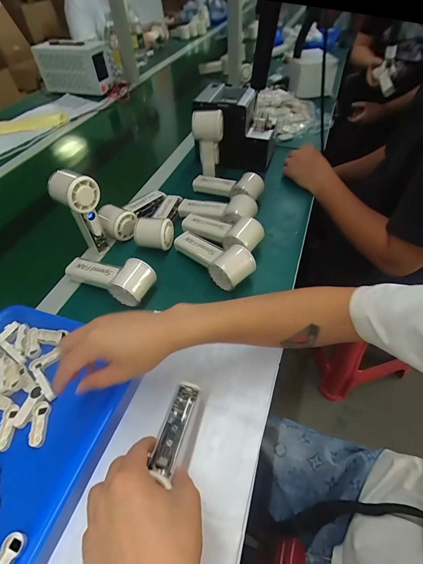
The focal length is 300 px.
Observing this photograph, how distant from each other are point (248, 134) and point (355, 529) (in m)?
0.748

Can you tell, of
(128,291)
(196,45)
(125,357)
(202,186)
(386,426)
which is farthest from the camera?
(196,45)

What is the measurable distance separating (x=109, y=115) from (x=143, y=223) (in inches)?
37.27

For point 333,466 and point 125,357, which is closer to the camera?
point 125,357

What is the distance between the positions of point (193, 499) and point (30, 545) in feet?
0.615

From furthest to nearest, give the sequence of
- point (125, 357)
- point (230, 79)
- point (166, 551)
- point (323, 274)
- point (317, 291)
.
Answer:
point (230, 79), point (323, 274), point (317, 291), point (125, 357), point (166, 551)

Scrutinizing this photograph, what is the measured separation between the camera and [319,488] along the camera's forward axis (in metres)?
0.448

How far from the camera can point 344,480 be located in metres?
0.454

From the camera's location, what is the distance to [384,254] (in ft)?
1.853

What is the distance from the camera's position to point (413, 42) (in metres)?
1.115

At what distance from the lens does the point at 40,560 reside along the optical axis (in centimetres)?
28.5

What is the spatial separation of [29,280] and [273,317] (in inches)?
22.93

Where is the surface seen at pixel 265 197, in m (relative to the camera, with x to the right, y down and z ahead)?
(0.123, -0.191, 0.678)

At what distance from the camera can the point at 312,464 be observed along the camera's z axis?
1.511 feet

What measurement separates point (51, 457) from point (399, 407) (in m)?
1.065

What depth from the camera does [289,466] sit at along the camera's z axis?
0.473 m

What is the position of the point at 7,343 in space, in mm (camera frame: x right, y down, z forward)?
(-290, 87, 427)

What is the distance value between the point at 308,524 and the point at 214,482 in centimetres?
24.1

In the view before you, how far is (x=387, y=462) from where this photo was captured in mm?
461

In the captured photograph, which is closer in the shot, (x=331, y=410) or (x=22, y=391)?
(x=22, y=391)

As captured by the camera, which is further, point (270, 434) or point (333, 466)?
point (270, 434)

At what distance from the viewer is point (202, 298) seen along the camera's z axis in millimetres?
502

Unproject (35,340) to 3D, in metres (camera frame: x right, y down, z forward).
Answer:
(-0.255, 0.085, 0.436)
